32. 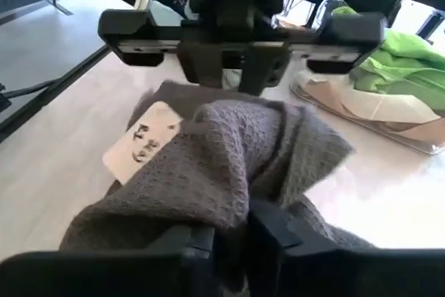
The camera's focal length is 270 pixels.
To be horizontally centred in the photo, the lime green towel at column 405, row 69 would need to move left.
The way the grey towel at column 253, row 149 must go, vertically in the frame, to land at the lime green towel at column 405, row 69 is up.
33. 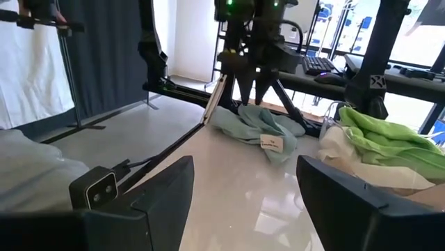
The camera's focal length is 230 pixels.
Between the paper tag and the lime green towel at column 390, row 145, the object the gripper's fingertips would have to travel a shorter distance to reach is the paper tag.
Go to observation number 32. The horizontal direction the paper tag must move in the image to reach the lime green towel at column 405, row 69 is right.
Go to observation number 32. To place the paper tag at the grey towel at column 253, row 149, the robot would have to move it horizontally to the right in the image.
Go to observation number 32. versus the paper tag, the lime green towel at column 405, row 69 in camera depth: farther
